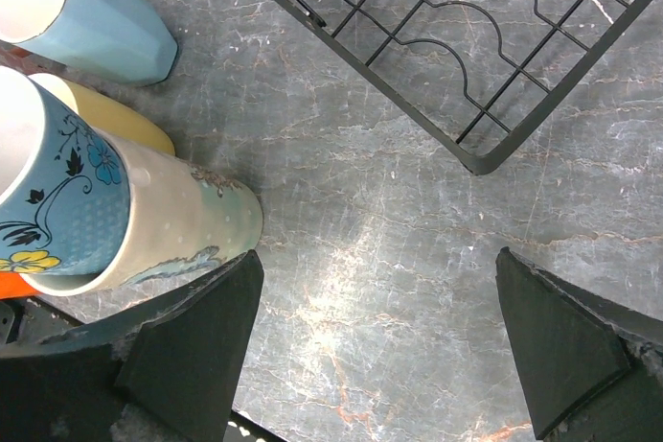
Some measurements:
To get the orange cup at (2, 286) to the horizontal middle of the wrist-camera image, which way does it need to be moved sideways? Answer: right
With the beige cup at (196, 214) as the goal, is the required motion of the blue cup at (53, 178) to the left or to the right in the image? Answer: right
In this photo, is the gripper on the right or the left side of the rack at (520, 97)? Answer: left
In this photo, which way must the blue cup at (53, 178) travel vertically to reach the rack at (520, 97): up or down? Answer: up
